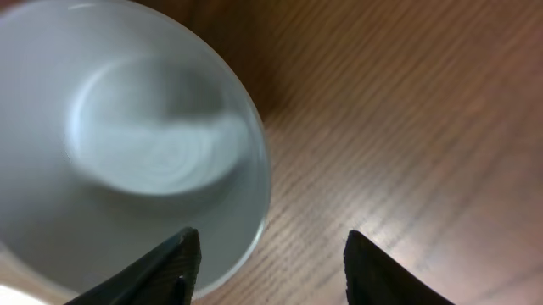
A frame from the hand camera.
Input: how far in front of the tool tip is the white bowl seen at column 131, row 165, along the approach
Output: 54 millimeters.
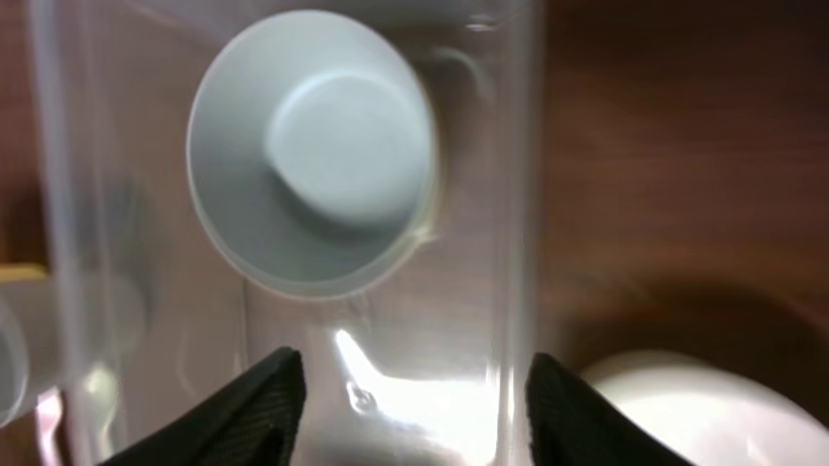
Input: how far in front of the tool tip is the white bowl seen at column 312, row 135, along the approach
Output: 135 millimeters.
